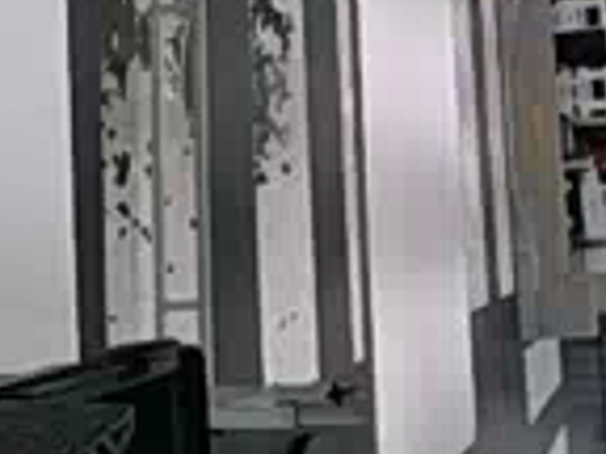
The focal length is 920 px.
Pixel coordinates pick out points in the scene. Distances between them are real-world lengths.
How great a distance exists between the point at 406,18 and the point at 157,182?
69.3cm

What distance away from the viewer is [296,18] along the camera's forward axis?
2998 millimetres

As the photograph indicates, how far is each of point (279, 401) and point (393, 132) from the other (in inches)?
24.81

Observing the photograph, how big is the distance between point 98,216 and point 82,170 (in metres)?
0.10

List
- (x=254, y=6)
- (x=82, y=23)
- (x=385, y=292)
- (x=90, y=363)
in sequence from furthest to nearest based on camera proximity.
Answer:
(x=254, y=6) > (x=82, y=23) > (x=385, y=292) > (x=90, y=363)

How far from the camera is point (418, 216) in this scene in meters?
1.51

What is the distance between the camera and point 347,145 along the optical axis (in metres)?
3.38

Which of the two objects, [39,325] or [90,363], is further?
[39,325]

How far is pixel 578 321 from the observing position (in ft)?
21.36

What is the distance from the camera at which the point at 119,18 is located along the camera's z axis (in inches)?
81.72

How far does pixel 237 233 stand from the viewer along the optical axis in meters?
2.54

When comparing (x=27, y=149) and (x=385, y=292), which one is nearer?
(x=27, y=149)

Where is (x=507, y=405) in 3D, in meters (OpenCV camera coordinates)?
(1.299, 1.135, 5.807)

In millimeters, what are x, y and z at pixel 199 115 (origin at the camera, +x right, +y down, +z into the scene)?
(-209, -236, 1966)

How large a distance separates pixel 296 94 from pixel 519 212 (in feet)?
13.19

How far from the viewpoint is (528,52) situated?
22.383 feet

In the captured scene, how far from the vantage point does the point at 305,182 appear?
2991mm

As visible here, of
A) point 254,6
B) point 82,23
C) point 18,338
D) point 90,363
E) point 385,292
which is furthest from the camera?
point 254,6

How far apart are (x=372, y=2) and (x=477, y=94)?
435.0 cm

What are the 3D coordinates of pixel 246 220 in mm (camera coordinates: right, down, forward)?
(-147, -22, 2593)

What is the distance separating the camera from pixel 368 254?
1.28m

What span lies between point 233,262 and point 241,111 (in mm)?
425

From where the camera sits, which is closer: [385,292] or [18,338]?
[18,338]
